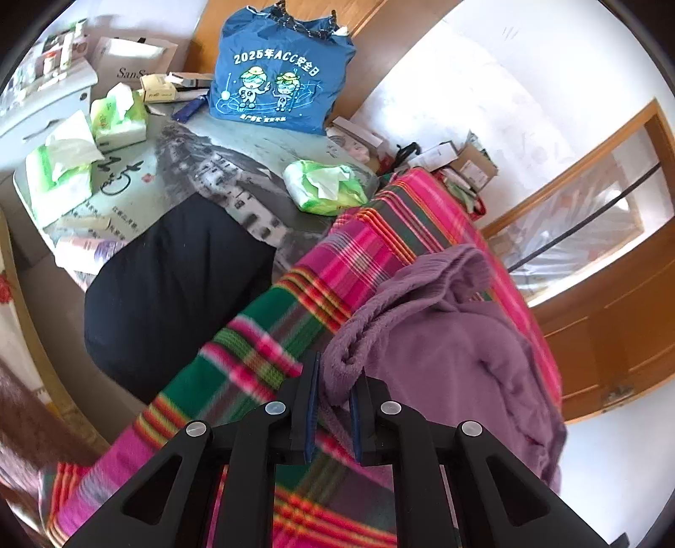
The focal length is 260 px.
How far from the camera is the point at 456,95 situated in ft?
2.906

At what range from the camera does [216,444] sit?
0.064 metres

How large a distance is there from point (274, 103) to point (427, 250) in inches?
16.06

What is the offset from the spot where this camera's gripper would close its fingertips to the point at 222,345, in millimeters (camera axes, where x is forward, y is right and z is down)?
(22, -72, 0)

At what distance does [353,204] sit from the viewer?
0.434 metres

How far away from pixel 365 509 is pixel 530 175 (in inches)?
56.27

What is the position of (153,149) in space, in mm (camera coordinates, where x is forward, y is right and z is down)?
(301, -301, -231)

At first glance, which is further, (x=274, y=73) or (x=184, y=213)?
(x=274, y=73)

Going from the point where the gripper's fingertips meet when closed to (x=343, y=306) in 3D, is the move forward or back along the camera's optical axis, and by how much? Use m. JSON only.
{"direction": "forward", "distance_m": 0.085}

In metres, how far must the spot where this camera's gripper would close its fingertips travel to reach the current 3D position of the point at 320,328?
0.065

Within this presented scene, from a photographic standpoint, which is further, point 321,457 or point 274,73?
point 274,73

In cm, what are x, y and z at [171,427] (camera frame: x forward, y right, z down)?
(11.1, -9.5, 7.8)

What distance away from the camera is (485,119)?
892mm

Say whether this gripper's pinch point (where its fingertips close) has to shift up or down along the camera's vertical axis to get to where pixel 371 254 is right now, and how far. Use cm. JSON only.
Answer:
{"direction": "up", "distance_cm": 7.1}

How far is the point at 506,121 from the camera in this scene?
0.842 meters

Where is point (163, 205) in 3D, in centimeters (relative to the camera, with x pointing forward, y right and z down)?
(28.2, -23.5, -11.5)

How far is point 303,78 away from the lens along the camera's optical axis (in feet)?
1.242

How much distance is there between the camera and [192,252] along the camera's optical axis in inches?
9.84

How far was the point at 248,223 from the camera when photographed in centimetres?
34.5

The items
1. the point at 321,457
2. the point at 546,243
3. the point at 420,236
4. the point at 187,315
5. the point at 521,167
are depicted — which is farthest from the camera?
the point at 546,243

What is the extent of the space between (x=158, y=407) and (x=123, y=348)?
0.415ft

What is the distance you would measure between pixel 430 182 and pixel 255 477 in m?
0.525

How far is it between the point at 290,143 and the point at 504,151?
1.081 m

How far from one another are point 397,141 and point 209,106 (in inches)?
41.64

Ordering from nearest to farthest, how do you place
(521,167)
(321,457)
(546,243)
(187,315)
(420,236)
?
(321,457)
(187,315)
(420,236)
(521,167)
(546,243)

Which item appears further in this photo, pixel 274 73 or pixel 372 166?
pixel 372 166

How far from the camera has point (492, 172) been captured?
3.145 feet
